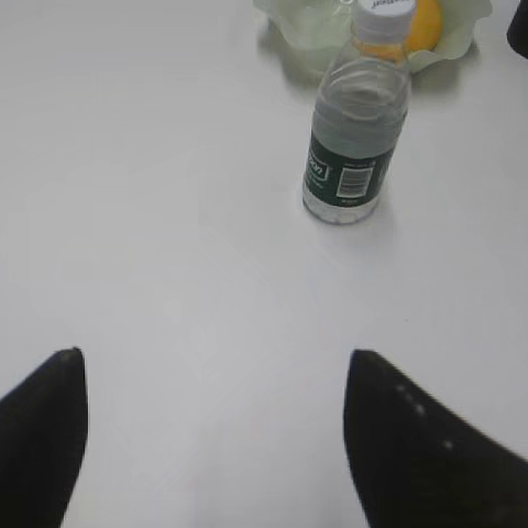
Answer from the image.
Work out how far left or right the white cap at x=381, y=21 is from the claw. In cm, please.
Lining my fingers up with the white cap at x=381, y=21 takes a sideways move of 9.4 centimetres to the right.
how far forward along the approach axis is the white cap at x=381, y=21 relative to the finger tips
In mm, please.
In the pointing direction, the distance still to close between the jaws and the white cap at x=381, y=21 is 223 millimetres.
